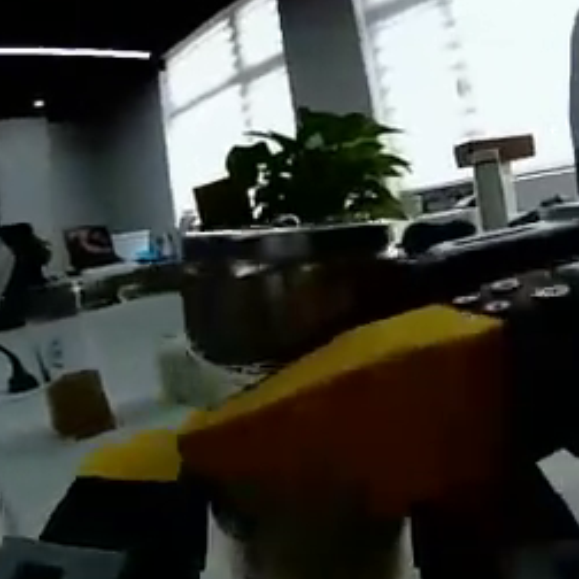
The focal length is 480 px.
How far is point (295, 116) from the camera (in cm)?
321.4
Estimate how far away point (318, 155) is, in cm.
96.0
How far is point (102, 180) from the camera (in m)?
5.238
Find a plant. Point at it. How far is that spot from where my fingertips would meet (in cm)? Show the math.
Where the fingertips would meet: at (302, 406), depth ≈ 12.4 cm
Plant: at (329, 171), depth ≈ 95.6 cm
Ahead = object depth - fingertip depth = 95.6 - 12.4 = 83.2 cm
Right of the fingertips ≈ 3.7 cm
Down from the fingertips ≈ -14.9 cm
Straight-line distance = √(ahead² + right² + down²) = √(83.2² + 3.7² + (-14.9)²) = 84.6 cm
